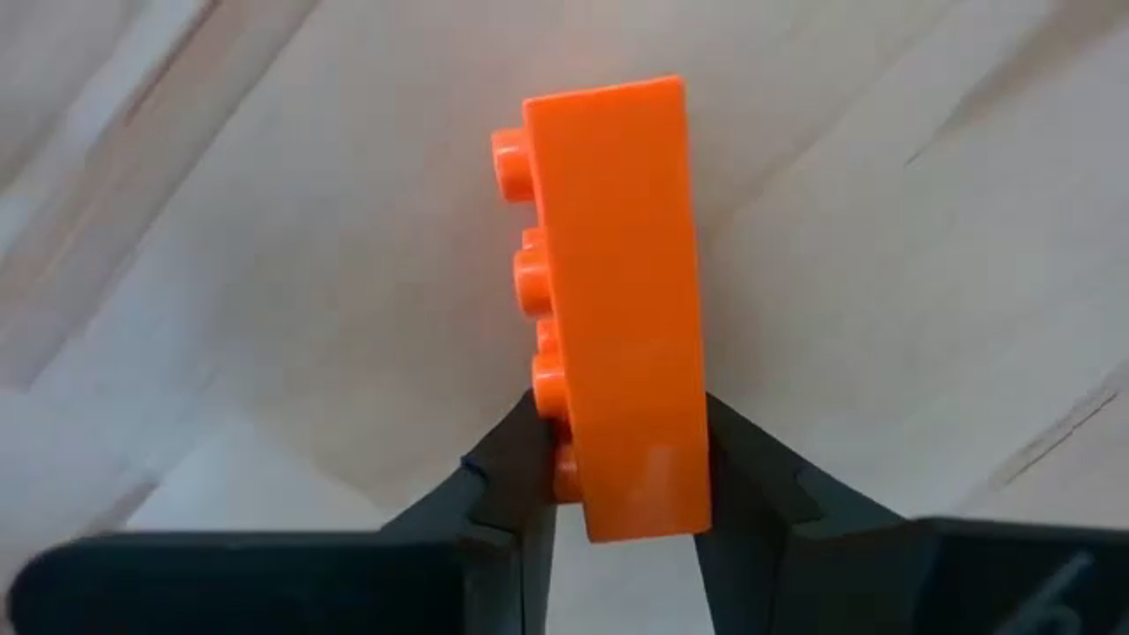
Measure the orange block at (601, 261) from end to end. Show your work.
Physical size ≈ 6.3 cm
Edge pixels: (585, 91), (629, 537)
Apparent size = √((629 - 585)² + (537 - 91)²) = 448 px
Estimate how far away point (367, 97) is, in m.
0.102
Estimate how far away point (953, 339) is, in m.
0.132
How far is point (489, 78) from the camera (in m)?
0.104
